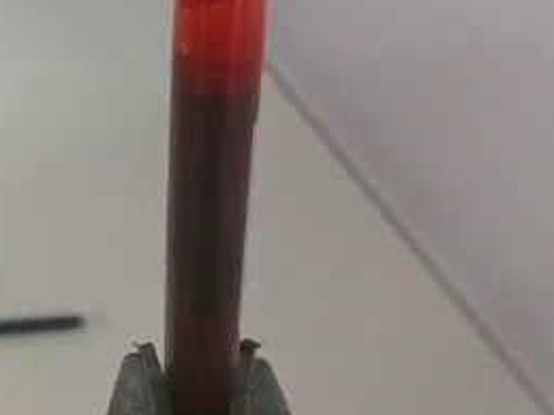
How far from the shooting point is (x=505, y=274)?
0.745 m

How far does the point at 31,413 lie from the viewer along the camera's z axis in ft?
1.643

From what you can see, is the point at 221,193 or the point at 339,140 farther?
the point at 339,140

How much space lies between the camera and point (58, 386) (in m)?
0.519

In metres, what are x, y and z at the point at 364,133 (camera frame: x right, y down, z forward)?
(0.072, -0.061, 0.785)

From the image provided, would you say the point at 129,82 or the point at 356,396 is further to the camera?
the point at 129,82

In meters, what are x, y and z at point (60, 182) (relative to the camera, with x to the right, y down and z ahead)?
(-0.144, -0.016, 0.607)

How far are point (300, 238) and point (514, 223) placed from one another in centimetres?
16.8

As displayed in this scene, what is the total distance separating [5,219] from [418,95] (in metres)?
0.345

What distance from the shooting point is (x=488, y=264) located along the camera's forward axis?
75.1 centimetres

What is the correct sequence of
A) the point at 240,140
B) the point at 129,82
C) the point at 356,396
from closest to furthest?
1. the point at 240,140
2. the point at 356,396
3. the point at 129,82

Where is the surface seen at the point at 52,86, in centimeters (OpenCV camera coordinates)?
(-16.1, -8.6, 65.3)

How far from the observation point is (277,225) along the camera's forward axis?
0.697 meters

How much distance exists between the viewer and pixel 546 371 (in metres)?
0.749

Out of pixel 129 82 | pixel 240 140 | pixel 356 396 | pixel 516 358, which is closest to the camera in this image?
pixel 240 140

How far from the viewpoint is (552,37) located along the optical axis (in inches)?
26.18

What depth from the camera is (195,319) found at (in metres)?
0.114

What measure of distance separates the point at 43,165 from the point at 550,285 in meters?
0.394

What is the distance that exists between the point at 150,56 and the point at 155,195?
0.137m

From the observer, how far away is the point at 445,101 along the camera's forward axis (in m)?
0.731

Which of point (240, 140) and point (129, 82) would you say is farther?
point (129, 82)

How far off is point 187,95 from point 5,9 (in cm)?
61.8

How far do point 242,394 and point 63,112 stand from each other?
21.77 inches
